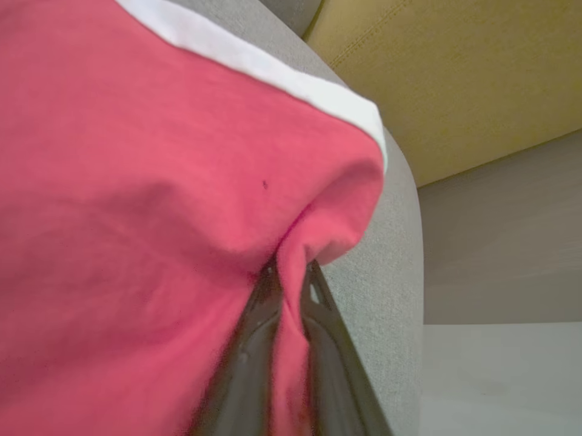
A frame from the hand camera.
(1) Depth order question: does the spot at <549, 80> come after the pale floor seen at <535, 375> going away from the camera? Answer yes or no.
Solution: no
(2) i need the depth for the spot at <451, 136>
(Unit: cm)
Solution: 43.4
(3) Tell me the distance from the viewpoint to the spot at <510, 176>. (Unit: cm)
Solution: 44.4
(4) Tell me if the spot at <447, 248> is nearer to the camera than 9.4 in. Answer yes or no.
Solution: no
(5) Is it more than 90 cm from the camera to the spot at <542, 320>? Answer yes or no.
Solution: no
